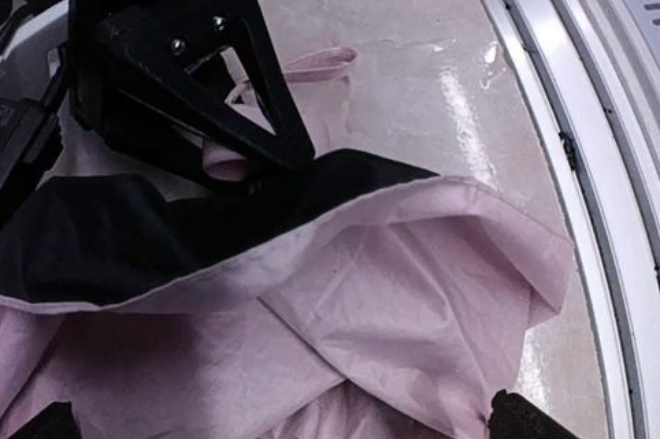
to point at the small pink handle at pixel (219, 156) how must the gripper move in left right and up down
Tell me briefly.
Translate 2.2 cm left and 2.0 cm up.
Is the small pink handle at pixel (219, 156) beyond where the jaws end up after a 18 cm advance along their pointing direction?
No.
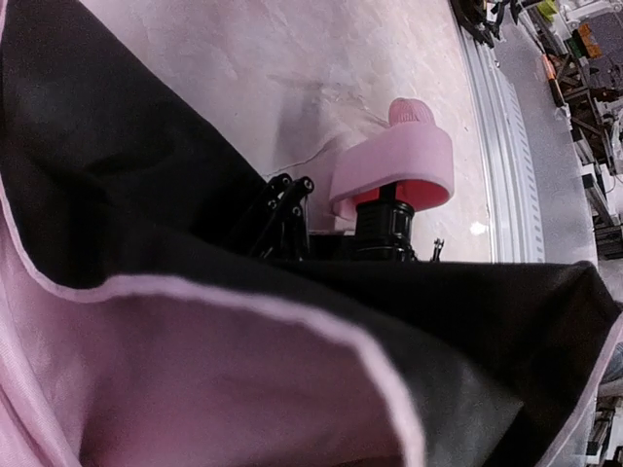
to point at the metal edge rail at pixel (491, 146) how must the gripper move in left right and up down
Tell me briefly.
Translate 15.5 cm right and 3.9 cm up.
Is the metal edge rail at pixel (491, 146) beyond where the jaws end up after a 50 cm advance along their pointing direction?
No.
